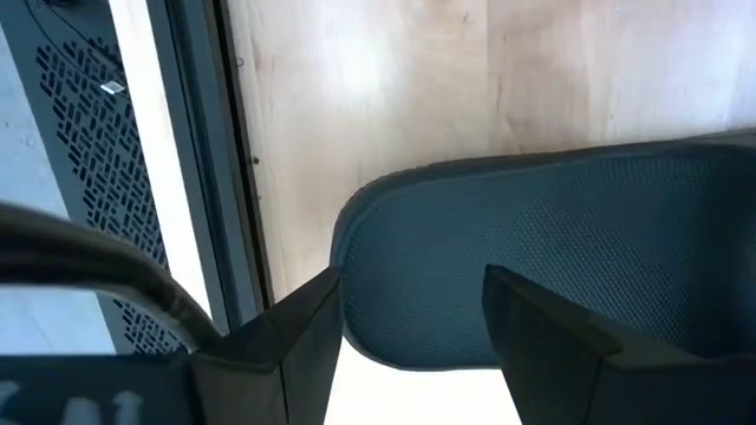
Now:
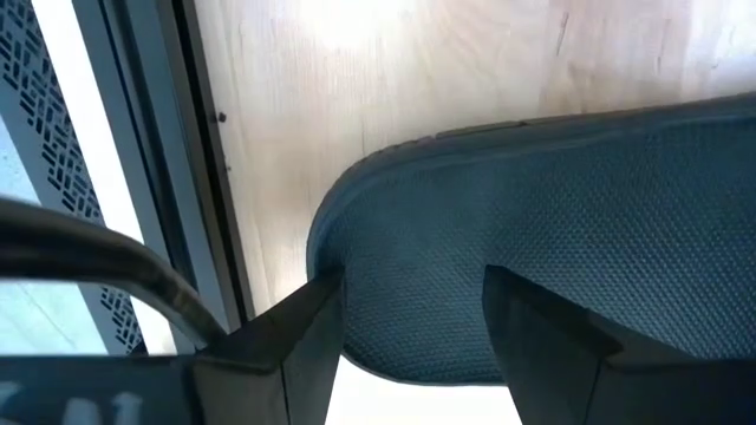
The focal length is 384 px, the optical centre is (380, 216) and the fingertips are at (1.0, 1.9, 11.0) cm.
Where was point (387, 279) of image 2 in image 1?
[391, 278]
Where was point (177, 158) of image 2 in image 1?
[226, 189]
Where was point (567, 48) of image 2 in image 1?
[504, 106]
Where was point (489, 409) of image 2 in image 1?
[483, 393]
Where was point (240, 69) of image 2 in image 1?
[270, 127]
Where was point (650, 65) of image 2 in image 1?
[564, 118]
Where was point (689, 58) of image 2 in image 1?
[591, 113]
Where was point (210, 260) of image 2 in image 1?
[247, 269]
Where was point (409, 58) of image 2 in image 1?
[390, 116]
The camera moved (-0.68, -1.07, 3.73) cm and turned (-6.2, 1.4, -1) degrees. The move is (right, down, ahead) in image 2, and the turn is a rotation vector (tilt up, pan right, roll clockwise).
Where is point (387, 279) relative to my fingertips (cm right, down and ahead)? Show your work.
Same point in image 1: (391, 278)
Lens distortion: small
Corrected for the turn = (391, 278) rotated by (6.2, -1.4, 1) degrees = (381, 236)
Disparity in y = 236 - 279 = -43 px
Pixels from centre = 236 - 216 = 20 px
Depth = (focal length × move down - pixels from centre × move ahead) / disparity = (384 × (-1.07) - 20 × 3.73) / (-43) = (-410.88 - 74.6) / (-43) = -485.48 / (-43) = 11.3 cm
Right of the camera = (x - centre x) × depth / focal length = (387 - 380) × 11.3 / 384 = 0.2 cm
Down from the camera = (y - centre y) × depth / focal length = (279 - 216) × 11.3 / 384 = 1.9 cm
From the fingertips = (right, down, depth) - fingertips = (0.2, 1.9, 11.3) - (1.0, 1.9, 11.0) = (-0.8, 0.0, 0.3) cm
Is that point where the fingertips would close? yes
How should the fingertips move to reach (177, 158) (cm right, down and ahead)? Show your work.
Same point in image 1: (226, 189)
Lens distortion: small
Corrected for the turn = (226, 189) rotated by (6.2, -1.4, 1) degrees = (214, 143)
Disparity in x = 214 - 177 = 37 px
Pixels from centre = 214 - 380 = -166 px
Depth = (focal length × move right - pixels from centre × move ahead) / disparity = (384 × (-0.68) - (-166) × 3.73) / 37 = (-261.12 - (-619.18)) / 37 = 358.06 / 37 = 9.7 cm
Right of the camera = (x - centre x) × depth / focal length = (177 - 380) × 9.7 / 384 = -5.1 cm
Down from the camera = (y - centre y) × depth / focal length = (158 - 216) × 9.7 / 384 = -1.5 cm
From the fingertips = (right, down, depth) - fingertips = (-5.1, -1.5, 9.7) - (1.0, 1.9, 11.0) = (-6.1, -3.4, -1.3) cm
Is that point where the fingertips would close? no
